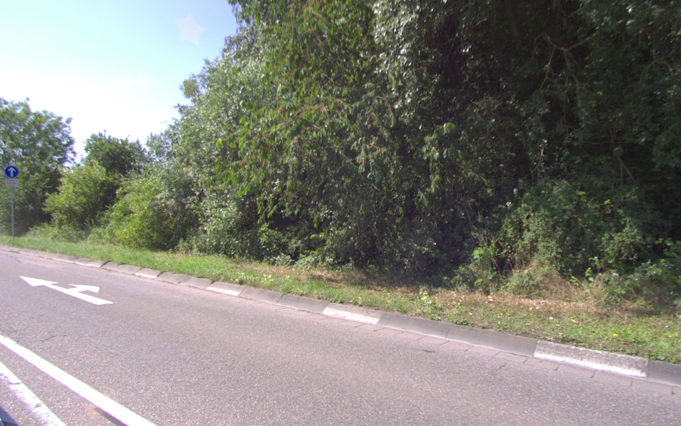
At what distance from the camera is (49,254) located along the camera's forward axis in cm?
1462

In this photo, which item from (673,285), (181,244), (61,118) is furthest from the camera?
(61,118)

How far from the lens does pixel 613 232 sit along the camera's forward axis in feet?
26.0

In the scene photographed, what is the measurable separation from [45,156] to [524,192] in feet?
117

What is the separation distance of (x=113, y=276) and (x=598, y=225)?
1041 cm

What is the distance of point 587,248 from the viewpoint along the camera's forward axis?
26.1ft

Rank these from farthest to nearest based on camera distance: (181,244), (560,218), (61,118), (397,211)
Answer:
1. (61,118)
2. (181,244)
3. (397,211)
4. (560,218)

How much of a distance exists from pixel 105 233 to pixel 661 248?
66.8ft

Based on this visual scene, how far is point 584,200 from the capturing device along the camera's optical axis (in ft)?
26.2

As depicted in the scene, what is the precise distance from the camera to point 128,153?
40.0 metres

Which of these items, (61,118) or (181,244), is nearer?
(181,244)

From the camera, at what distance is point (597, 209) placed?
27.6 ft

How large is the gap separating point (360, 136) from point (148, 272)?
19.1ft

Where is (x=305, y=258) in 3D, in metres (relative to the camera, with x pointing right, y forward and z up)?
(-1.00, 12.18, -1.26)

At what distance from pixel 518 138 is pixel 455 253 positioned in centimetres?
341

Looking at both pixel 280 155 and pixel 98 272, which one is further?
pixel 98 272

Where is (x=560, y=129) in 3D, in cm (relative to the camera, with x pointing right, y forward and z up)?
(462, 897, 170)

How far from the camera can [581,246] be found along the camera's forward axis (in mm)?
8111

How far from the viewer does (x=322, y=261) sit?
9943mm

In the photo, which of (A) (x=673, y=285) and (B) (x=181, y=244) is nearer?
(A) (x=673, y=285)

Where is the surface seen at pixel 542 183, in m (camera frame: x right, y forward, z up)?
(4.58, 9.74, 0.65)

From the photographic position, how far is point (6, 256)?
1553 cm

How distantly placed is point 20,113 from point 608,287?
41.8m
